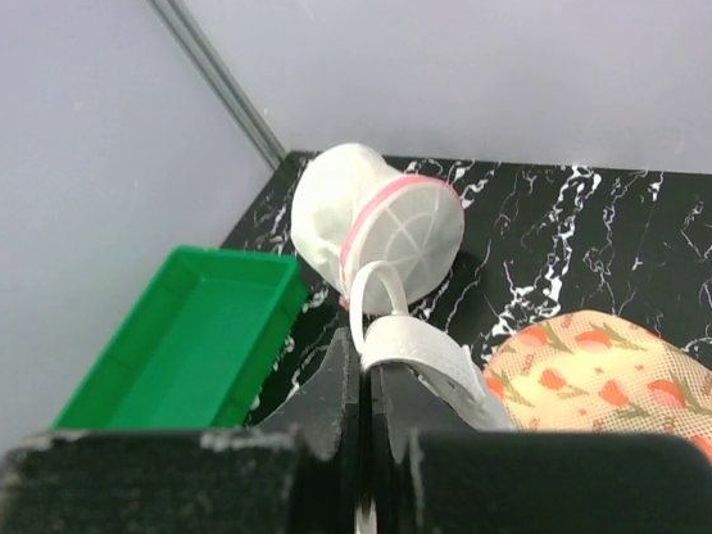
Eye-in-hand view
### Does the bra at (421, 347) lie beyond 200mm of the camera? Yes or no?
No

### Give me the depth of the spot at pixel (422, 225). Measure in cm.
51.6

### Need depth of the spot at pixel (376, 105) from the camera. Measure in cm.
70.2

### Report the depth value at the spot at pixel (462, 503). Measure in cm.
3.0

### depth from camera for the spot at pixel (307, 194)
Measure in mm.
575

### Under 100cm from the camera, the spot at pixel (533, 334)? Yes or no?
Yes

